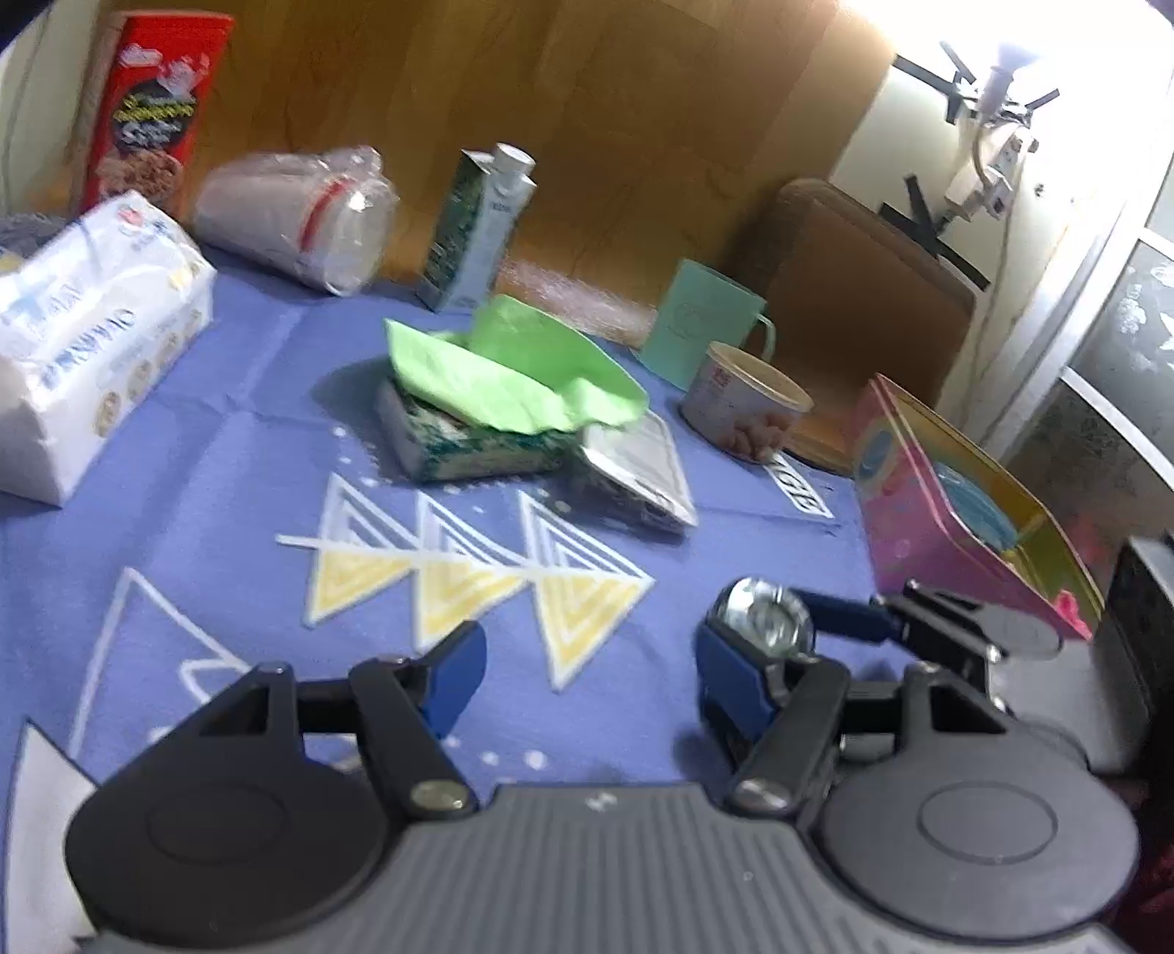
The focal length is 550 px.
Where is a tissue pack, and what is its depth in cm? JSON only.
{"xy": [469, 441], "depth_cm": 21.8}
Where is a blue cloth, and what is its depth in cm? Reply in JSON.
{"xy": [219, 529], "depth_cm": 15.4}
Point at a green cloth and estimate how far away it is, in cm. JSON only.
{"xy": [513, 366], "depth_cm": 28.0}
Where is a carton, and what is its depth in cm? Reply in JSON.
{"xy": [477, 227], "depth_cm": 34.1}
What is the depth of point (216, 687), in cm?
11.7
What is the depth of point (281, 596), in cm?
14.9
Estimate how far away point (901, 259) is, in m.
0.492
